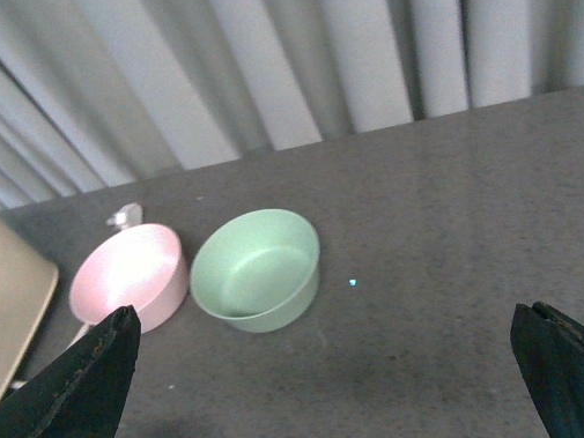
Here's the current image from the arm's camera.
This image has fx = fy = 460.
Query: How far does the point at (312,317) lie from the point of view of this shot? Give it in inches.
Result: 15.7 in.
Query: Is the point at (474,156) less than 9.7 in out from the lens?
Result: No.
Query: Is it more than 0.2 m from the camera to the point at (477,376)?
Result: Yes.
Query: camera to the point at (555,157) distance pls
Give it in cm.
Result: 44.1 cm.
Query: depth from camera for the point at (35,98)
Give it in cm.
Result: 54.7 cm.
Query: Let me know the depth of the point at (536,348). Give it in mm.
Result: 94 mm.
